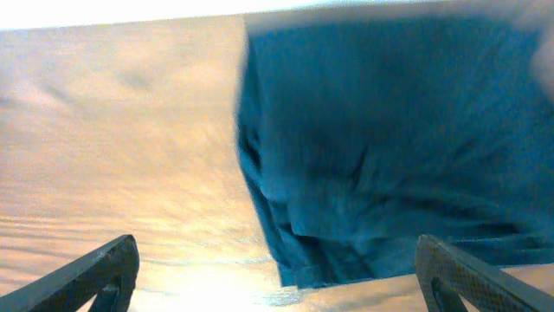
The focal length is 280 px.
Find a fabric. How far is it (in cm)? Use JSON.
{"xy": [395, 112], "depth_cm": 24.1}
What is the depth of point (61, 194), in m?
0.29
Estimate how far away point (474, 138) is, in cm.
23.5
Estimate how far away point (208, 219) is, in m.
0.27
